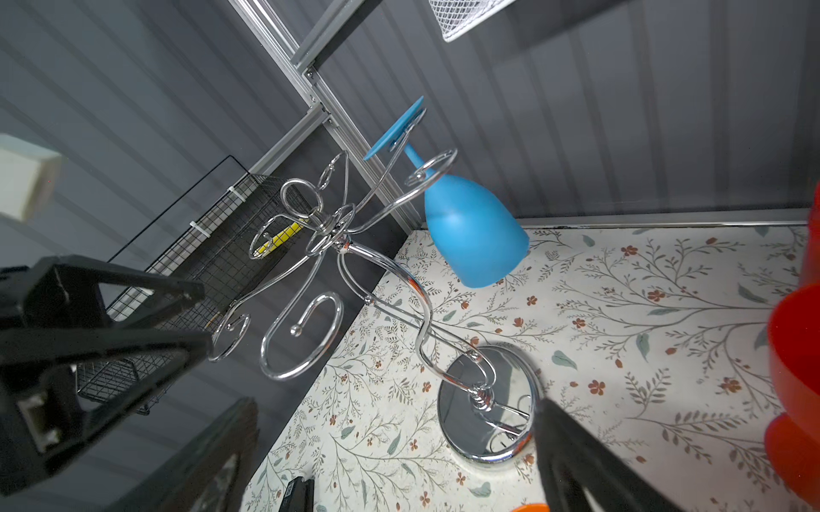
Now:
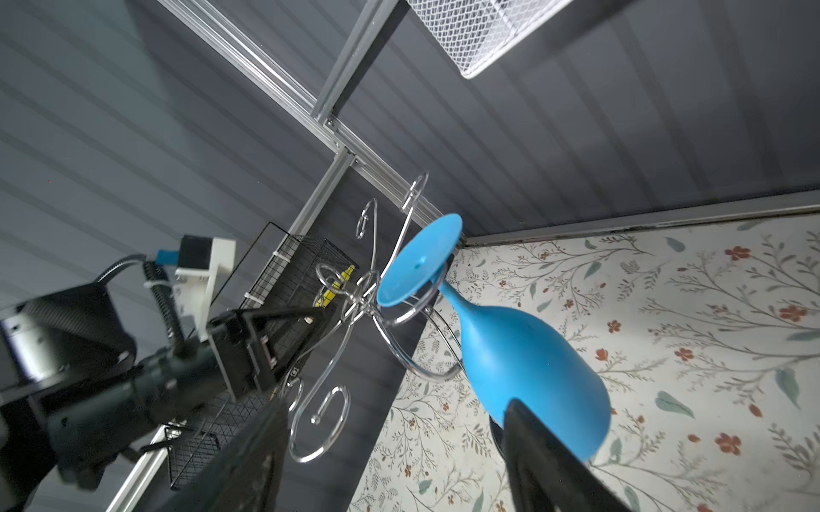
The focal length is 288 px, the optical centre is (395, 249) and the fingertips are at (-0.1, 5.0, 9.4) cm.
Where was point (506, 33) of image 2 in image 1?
[485, 4]
